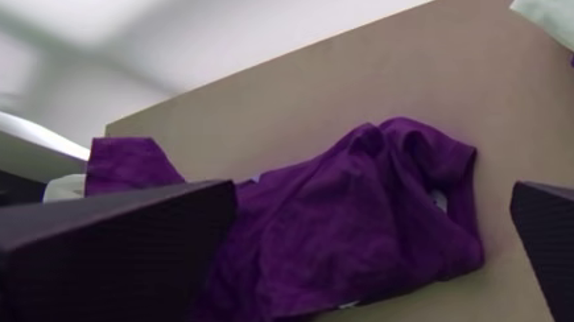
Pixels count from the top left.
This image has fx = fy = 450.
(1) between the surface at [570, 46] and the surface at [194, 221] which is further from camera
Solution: The surface at [570, 46]
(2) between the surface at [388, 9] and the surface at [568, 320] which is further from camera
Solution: The surface at [388, 9]
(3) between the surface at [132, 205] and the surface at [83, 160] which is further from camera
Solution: The surface at [83, 160]
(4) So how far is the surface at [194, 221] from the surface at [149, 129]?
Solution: 30.5 in
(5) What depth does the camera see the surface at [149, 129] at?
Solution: 32.6 in
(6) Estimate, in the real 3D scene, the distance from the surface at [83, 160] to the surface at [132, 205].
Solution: 56.0 in
